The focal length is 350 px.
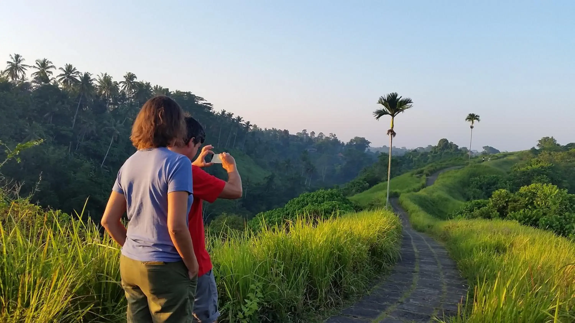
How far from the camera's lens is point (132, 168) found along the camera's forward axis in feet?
5.52

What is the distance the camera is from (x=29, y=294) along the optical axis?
1.90 metres

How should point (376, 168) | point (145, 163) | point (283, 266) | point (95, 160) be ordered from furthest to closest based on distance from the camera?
1. point (376, 168)
2. point (95, 160)
3. point (283, 266)
4. point (145, 163)

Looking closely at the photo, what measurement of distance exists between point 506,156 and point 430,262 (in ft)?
188

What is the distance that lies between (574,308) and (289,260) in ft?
7.48

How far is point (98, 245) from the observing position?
243cm

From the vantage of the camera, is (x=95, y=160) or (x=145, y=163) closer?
(x=145, y=163)

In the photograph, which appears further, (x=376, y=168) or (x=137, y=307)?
(x=376, y=168)

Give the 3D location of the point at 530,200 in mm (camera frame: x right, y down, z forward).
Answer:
(11233, 1811, 16391)

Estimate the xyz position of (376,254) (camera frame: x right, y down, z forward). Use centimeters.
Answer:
(135, 140, 536)

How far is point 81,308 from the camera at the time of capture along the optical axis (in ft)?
6.91

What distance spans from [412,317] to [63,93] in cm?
4536

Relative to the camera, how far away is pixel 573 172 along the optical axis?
1428 inches

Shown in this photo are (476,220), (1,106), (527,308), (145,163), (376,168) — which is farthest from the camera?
(376,168)

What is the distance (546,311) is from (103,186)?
99.3ft

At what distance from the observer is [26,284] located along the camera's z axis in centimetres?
183

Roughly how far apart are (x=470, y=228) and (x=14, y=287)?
931cm

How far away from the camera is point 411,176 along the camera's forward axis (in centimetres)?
4250

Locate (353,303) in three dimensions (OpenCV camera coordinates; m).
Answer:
(0.70, 1.51, 3.77)

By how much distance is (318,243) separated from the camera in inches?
149

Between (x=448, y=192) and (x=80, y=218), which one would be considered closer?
(x=80, y=218)

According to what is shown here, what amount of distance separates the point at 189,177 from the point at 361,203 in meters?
28.4

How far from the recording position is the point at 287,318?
294 cm
